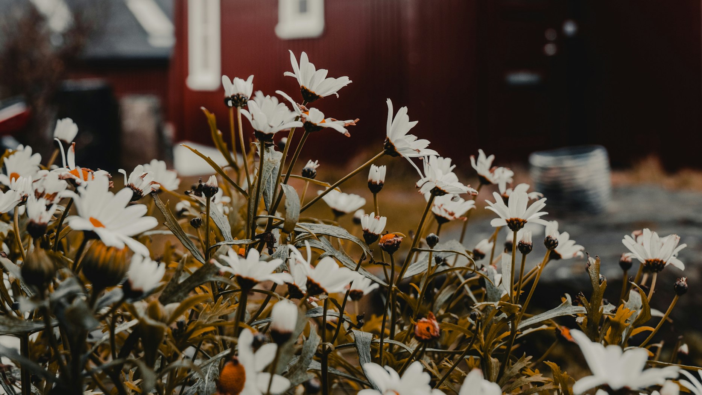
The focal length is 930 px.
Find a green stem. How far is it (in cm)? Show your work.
Position in the image: (415, 238)
Edge pixels: (397, 285), (433, 193)
Span in the image = √((433 - 397)² + (285 - 193)²) = 99 px
Real span ≈ 6.8 cm
Distance from the camera = focal length × real span / span in the image = 930 × 6.8 / 99 = 63.9 cm
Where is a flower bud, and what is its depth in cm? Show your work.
Position in the image: (104, 265)
Edge pixels: (90, 246), (119, 282)
Span in the image = √((119 - 90)² + (282 - 246)²) = 46 px
Real span ≈ 2.5 cm
Distance from the camera = focal length × real span / span in the image = 930 × 2.5 / 46 = 50.5 cm
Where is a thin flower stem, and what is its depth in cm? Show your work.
Position in the image: (521, 314)
Edge pixels: (497, 376), (547, 249)
Span in the image = √((547 - 497)² + (376 - 249)²) = 136 px
Real span ≈ 9.0 cm
Distance from the camera = focal length × real span / span in the image = 930 × 9.0 / 136 = 61.5 cm
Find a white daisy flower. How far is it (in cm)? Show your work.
Position in the image: (110, 215)
Edge pixels: (66, 191), (148, 249)
Span in the image = √((148 - 66)² + (249 - 191)²) = 100 px
Real span ≈ 5.7 cm
Distance from the camera = focal length × real span / span in the image = 930 × 5.7 / 100 = 53.0 cm
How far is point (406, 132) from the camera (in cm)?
64.1
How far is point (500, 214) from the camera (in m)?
0.638
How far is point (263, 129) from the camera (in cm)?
60.0
